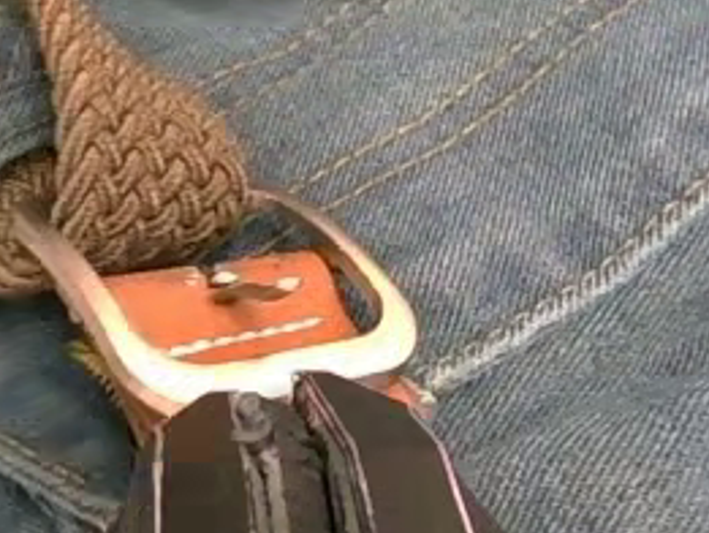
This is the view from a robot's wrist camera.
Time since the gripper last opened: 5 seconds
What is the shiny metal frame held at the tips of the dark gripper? Buckle
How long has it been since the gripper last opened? 5 seconds
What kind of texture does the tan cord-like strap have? Braided
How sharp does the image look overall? Somewhat blurry
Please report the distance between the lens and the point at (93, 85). 11.3 centimetres
